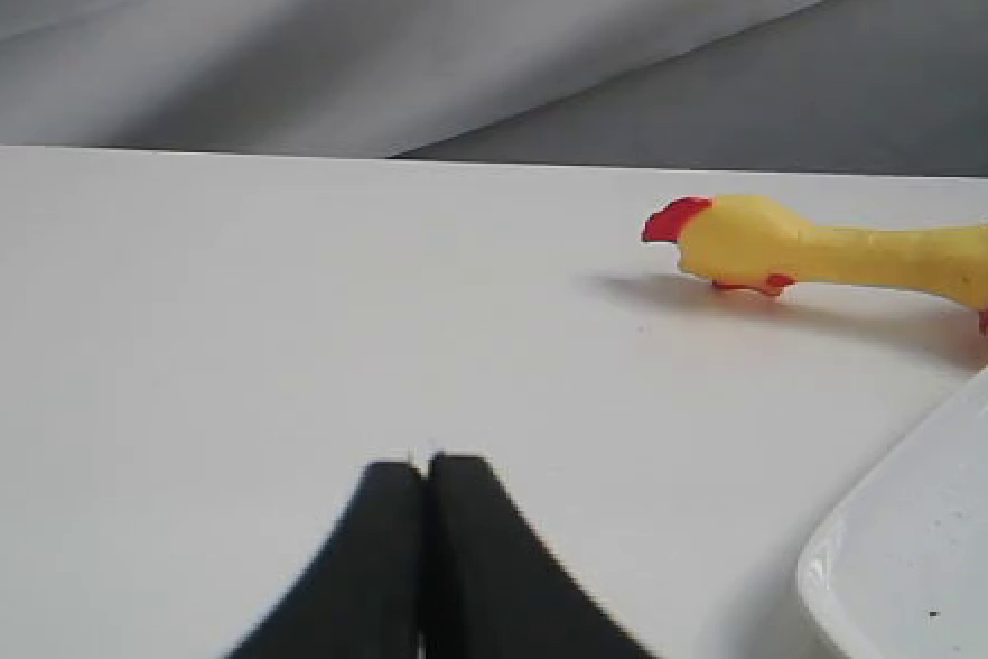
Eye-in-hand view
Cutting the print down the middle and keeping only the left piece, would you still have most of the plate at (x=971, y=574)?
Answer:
no
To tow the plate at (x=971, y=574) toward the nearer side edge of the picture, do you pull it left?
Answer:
no
